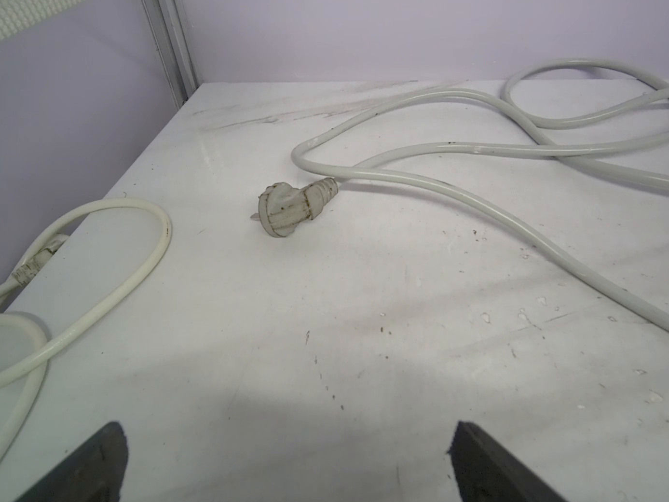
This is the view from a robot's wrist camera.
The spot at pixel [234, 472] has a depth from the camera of 0.138 m.
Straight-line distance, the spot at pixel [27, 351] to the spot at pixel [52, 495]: 0.165 m.
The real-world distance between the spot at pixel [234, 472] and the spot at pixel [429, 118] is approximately 0.309 m.
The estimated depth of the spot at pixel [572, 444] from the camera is 0.149 m.
